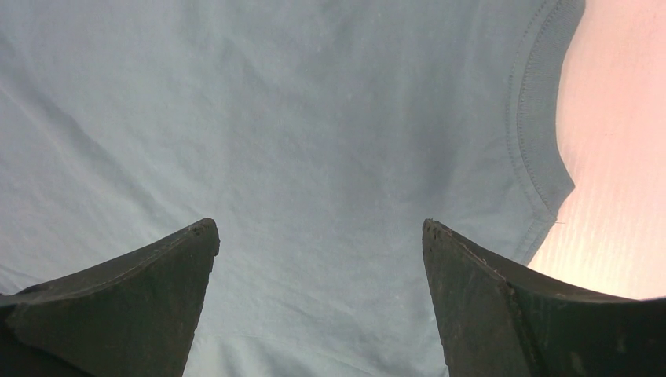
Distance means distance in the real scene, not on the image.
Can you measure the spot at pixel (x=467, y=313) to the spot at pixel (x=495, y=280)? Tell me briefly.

Close to 2.2cm.

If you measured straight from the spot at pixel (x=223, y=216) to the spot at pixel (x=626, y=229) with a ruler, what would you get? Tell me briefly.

roughly 28.0cm

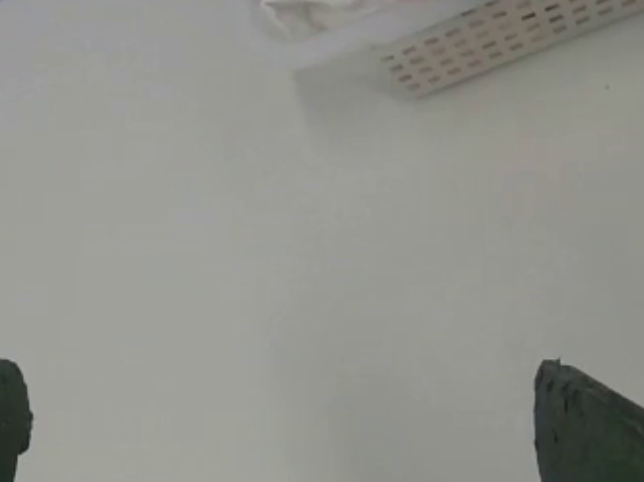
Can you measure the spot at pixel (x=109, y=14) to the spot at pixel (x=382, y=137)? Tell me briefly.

Close to 25.0cm.

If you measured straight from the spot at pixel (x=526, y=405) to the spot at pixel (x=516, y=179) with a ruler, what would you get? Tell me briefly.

roughly 10.7cm

